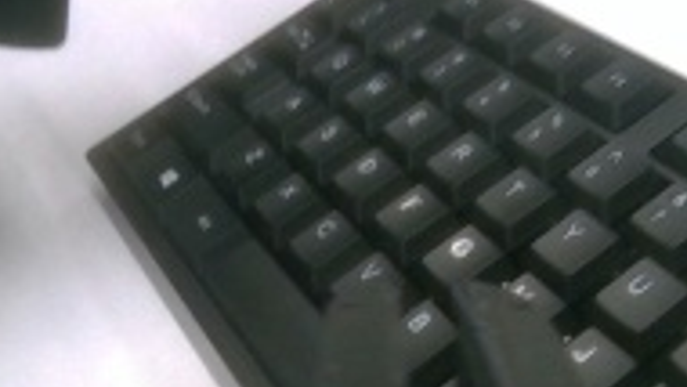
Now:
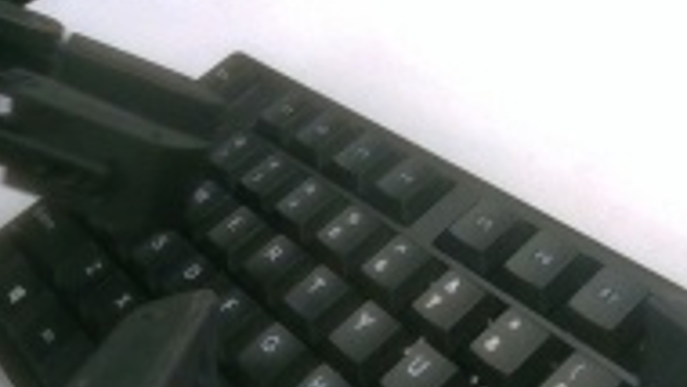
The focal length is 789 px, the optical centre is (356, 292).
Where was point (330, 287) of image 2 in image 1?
[531, 192]
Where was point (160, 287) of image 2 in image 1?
[331, 182]
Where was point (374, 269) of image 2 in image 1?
[583, 176]
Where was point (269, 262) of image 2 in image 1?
[457, 161]
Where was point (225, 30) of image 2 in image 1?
out of view
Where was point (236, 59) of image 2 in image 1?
out of view
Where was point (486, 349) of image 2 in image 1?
out of view
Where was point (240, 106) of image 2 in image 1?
out of view
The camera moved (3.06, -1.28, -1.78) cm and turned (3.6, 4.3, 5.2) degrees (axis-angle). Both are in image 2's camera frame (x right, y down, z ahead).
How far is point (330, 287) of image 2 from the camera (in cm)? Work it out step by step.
Same point in image 1: (531, 192)
Lens distortion: small
Corrected for the turn = (531, 192) rotated by (-3.6, -4.3, -5.2) degrees = (462, 231)
Shift in x = 462 - 330 = 132 px
Pixels from centre = 462 - 356 = 106 px
Depth = (focal length × move right - pixels from centre × move ahead) / shift = (789 × 3.06 - 106 × (-1.78)) / 132 = (2414.34 - (-188.68)) / 132 = 2603.02 / 132 = 19.7 cm
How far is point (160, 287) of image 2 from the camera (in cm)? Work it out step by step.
Same point in image 1: (331, 182)
Lens distortion: small
Corrected for the turn = (331, 182) rotated by (-3.6, -4.3, -5.2) degrees = (264, 237)
Shift in x = 264 - 160 = 104 px
Pixels from centre = 264 - 356 = -92 px
Depth = (focal length × move right - pixels from centre × move ahead) / shift = (789 × 3.06 - (-92) × (-1.78)) / 104 = (2414.34 - 163.76) / 104 = 2250.58 / 104 = 21.6 cm
